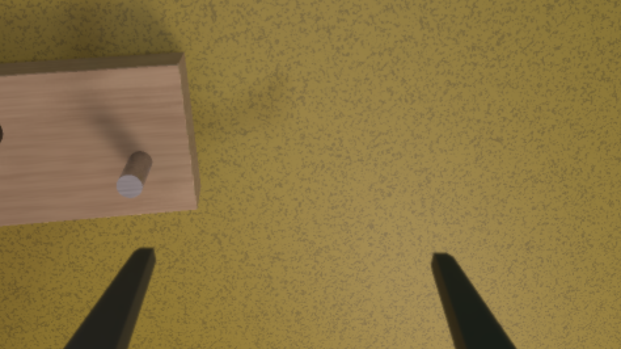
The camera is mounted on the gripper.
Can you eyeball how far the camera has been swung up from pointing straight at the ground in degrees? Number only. 27
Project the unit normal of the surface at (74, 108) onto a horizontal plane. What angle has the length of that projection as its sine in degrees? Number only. 0
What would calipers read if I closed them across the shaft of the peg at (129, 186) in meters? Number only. 0.01
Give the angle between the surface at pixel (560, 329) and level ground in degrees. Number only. 0
